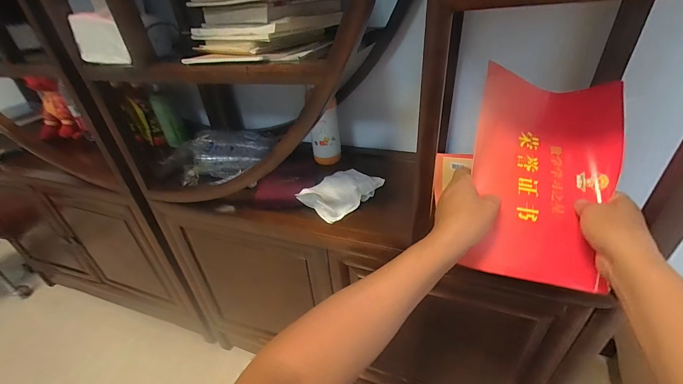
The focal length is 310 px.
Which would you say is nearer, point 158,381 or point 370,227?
point 370,227

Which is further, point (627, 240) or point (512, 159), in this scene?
point (512, 159)

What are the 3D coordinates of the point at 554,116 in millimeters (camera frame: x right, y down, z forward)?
(301, -107, 436)

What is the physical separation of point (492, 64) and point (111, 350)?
158.5 centimetres

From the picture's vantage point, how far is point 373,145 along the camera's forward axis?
2.729 feet

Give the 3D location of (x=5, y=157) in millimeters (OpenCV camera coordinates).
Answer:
(-972, -101, 892)

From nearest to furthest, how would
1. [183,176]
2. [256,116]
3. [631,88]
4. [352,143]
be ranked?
1. [631,88]
2. [183,176]
3. [352,143]
4. [256,116]

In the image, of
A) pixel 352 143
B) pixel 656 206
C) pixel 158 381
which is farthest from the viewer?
pixel 158 381

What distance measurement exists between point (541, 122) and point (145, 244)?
0.981 meters

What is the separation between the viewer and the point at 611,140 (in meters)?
0.393

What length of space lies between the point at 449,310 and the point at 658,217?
40.3 centimetres

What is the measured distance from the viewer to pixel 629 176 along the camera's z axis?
558 millimetres

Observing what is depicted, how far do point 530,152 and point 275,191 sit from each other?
495 mm

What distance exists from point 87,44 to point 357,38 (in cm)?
45.9

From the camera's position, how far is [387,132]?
819 millimetres

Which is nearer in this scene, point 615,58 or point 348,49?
point 348,49

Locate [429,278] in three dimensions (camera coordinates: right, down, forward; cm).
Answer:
(9.5, 9.3, 33.3)

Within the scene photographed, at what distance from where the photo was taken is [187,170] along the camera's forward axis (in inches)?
28.62

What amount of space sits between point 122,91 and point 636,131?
1.142 meters

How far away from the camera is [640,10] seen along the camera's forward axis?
48.6cm

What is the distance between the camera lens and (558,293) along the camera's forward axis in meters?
0.444

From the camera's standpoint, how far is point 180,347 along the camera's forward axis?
135.9 cm

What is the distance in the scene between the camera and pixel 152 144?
94.2 cm
